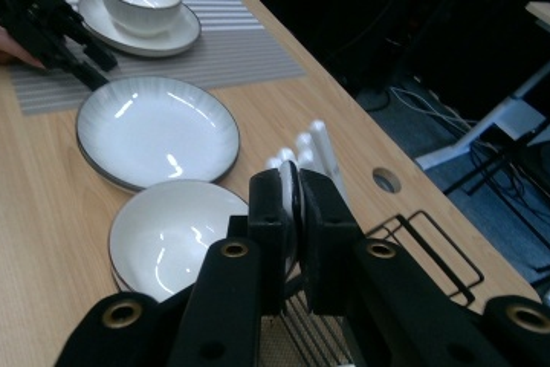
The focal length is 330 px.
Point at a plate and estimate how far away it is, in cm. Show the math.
Position in the image: (156, 132)
Edges: (79, 141), (233, 121)
Span in the image = √((233 - 79)² + (141 - 121)²) = 155 px
Actual span ≈ 17.6 cm
Depth = focal length × actual span / span in the image = 330 × 17.6 / 155 = 37.5 cm
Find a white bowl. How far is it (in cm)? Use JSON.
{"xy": [170, 220], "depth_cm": 28.5}
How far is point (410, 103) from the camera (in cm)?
198.6
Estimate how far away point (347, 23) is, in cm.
150.3
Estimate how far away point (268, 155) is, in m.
0.455
